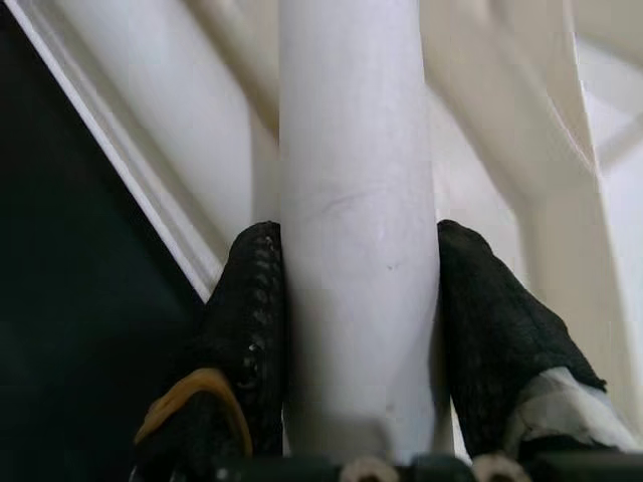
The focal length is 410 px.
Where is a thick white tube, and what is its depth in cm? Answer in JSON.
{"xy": [358, 218], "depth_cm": 7.1}
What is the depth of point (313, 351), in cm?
7.1
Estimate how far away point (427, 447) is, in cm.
6.8
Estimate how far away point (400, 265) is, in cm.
7.0
